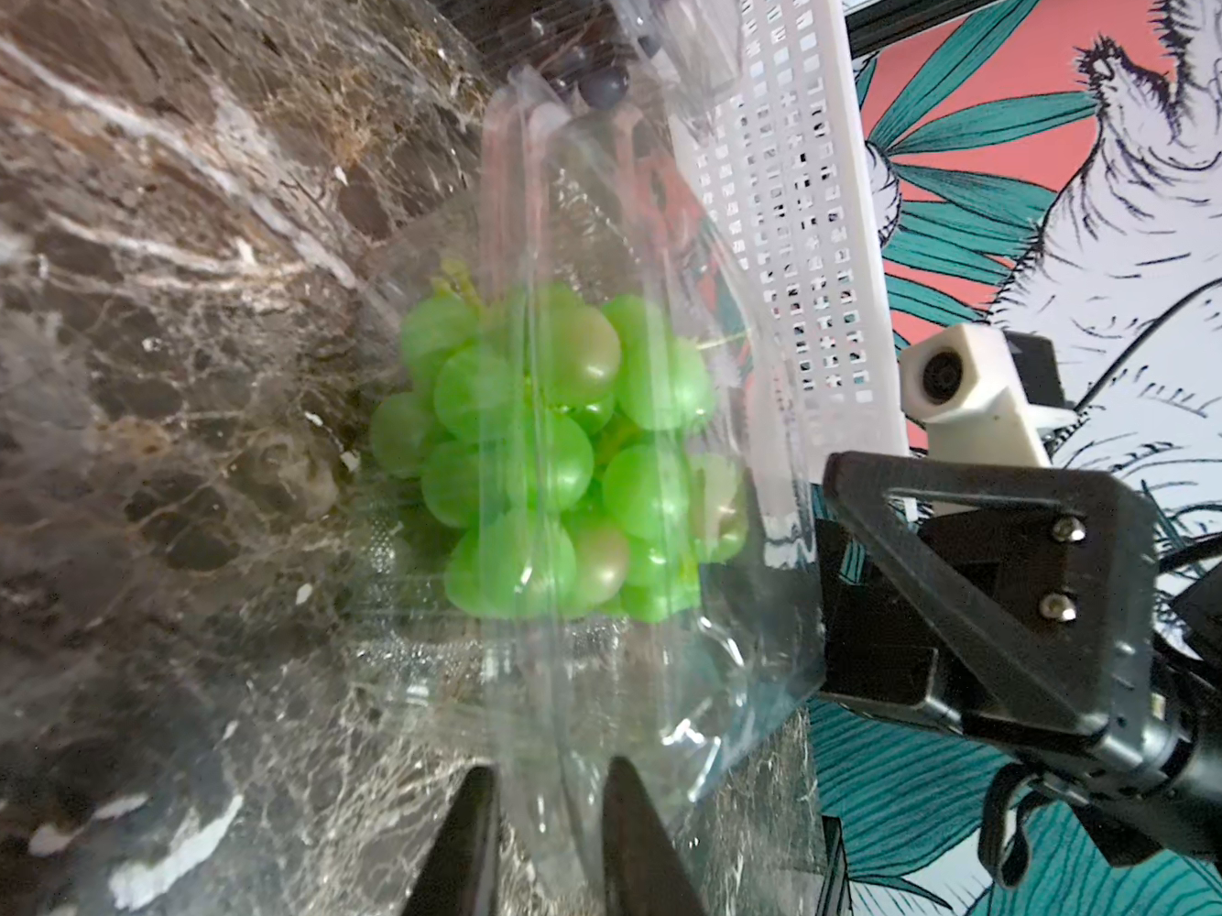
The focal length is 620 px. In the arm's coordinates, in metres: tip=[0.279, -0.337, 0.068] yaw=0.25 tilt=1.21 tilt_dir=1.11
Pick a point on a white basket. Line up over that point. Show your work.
White basket: at (782, 176)
Where the gripper would land: (311, 766)
Gap right in the picture ~ 0.218 m
Gap up in the picture ~ 0.259 m
Picture right, in the arm's axes = (cos(yaw), sin(yaw)) = (cos(0.25), sin(0.25)) = (0.969, 0.247)
Picture up, in the arm's axes = (-sin(yaw), cos(yaw)) = (-0.247, 0.969)
Move = gap right * picture right + gap up * picture up = 0.218 * (0.969, 0.247) + 0.259 * (-0.247, 0.969) = (0.147, 0.305) m
Target = tip + move = (0.279, -0.337) + (0.147, 0.305) = (0.426, -0.032) m
Length of the move = sqrt(0.147**2 + 0.305**2) = 0.339 m
Lined up already (within 0.02 m)? 0.339 >= 0.02, so no
